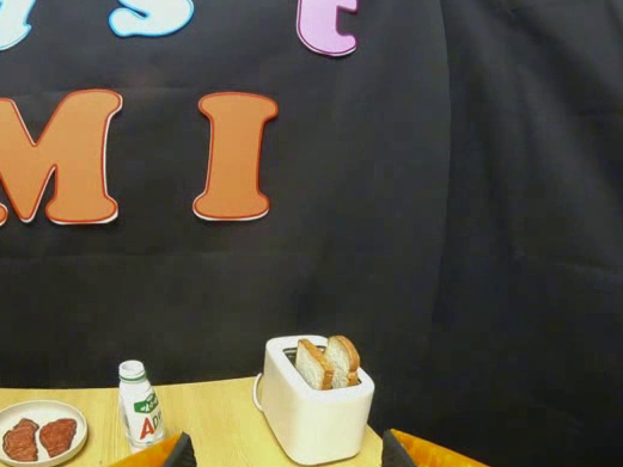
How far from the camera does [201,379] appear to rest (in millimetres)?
801

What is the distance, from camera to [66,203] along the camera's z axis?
2.085 ft

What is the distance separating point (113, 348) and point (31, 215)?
14.31 inches

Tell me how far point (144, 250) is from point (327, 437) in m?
0.525

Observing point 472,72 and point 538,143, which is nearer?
point 538,143

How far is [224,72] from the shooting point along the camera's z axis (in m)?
0.727

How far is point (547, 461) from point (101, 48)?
138.8cm

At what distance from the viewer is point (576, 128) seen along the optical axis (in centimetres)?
68.2

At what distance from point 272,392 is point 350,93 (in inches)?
29.11

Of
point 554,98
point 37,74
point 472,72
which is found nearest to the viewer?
point 37,74

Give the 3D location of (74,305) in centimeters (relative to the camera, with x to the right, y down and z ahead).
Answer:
(-48.3, 15.6, 66.8)

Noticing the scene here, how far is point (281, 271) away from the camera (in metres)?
0.841

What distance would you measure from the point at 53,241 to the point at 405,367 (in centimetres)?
98.2

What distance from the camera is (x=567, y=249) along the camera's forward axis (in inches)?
27.47

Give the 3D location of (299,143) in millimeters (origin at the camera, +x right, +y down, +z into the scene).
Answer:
(-23, -221, 815)

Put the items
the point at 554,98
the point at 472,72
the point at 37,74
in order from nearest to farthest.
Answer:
the point at 37,74 → the point at 554,98 → the point at 472,72

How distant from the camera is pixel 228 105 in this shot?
0.727 meters

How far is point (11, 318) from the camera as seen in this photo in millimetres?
610

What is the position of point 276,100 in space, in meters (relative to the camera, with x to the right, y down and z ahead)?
(-0.068, -0.325, 0.781)

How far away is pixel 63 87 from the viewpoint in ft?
1.964

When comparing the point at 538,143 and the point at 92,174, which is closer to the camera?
the point at 92,174

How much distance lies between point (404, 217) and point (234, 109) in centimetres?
51.0

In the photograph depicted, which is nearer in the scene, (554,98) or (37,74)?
(37,74)
